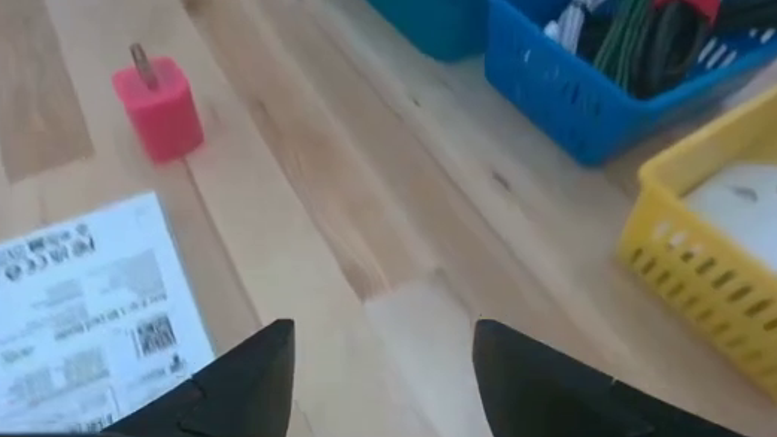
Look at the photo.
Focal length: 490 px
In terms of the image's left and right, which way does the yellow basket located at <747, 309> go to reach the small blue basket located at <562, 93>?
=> Left
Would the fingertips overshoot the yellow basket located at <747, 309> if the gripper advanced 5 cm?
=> No
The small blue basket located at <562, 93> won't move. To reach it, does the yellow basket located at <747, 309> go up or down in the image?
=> Up
